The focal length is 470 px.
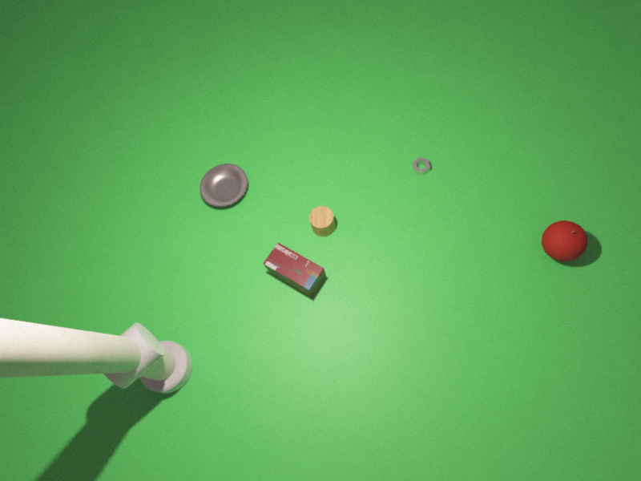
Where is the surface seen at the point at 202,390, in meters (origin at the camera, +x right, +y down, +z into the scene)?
(-0.217, 0.276, 0.854)

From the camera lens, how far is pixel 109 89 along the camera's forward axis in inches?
46.12

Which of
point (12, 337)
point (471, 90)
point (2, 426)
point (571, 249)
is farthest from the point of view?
point (471, 90)

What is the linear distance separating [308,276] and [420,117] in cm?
45.2

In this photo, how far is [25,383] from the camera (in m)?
0.897

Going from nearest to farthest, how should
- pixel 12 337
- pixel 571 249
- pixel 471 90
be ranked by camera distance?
1. pixel 12 337
2. pixel 571 249
3. pixel 471 90

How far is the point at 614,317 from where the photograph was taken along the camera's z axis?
2.698 feet

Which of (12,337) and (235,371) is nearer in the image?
(12,337)

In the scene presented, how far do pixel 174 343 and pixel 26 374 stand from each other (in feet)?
1.348

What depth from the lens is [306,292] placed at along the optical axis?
2.893ft

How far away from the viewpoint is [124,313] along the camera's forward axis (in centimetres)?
93.0

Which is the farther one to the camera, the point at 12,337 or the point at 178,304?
the point at 178,304

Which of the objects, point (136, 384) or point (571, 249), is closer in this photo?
point (571, 249)

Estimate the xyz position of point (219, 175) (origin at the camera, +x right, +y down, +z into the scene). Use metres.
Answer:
(-0.221, -0.142, 1.023)

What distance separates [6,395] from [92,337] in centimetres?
48.8

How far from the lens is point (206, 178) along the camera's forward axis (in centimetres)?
101.0

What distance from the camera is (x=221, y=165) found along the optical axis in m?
1.013

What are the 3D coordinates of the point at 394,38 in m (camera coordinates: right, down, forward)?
(0.180, -0.492, 1.131)

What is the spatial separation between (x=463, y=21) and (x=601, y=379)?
84.8cm

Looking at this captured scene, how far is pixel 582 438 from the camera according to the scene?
75.5cm

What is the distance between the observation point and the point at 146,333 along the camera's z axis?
0.753 m

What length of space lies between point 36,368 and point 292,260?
1.595 feet

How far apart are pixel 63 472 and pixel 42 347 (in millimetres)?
516
